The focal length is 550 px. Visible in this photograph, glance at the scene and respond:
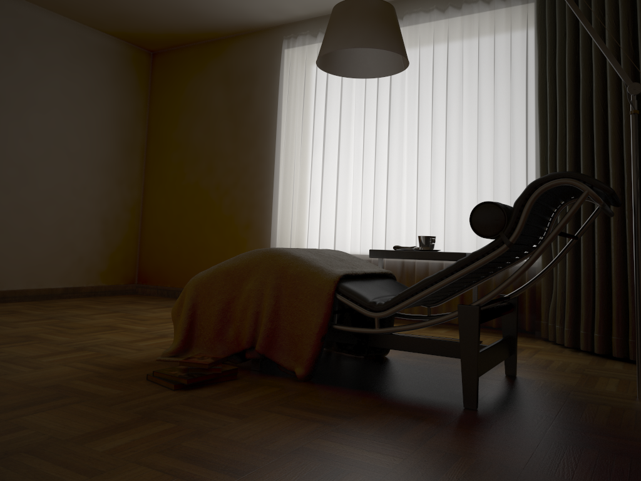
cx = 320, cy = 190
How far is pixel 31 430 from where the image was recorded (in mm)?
1497

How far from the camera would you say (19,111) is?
4522mm

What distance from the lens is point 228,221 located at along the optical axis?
4975 mm

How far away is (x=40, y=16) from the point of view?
185 inches

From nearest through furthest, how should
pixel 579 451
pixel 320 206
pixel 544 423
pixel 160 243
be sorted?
pixel 579 451 < pixel 544 423 < pixel 320 206 < pixel 160 243

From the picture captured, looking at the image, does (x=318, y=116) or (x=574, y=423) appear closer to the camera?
(x=574, y=423)

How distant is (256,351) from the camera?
2.23 meters

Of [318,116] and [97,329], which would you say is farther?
[318,116]

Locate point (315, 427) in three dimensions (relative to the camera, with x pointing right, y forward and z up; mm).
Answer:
(-15, 1603, -686)

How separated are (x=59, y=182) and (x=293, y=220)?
2104mm

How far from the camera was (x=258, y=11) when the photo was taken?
15.2 feet

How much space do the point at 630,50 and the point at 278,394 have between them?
8.02 feet

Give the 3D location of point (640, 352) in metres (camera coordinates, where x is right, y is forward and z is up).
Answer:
(1.20, 2.07, -0.61)

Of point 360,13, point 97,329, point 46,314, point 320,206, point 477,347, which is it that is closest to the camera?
point 477,347

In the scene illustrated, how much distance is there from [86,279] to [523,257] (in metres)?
4.04

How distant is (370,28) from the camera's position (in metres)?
2.50

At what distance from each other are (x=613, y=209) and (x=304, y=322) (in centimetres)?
178

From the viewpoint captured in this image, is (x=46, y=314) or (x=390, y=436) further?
(x=46, y=314)

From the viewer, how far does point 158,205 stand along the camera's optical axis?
5.46m

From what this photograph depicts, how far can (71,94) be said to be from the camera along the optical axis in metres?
4.93

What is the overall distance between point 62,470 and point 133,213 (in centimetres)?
446

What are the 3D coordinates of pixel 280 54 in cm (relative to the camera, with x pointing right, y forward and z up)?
(-35, 487, 120)

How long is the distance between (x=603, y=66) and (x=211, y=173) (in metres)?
3.37
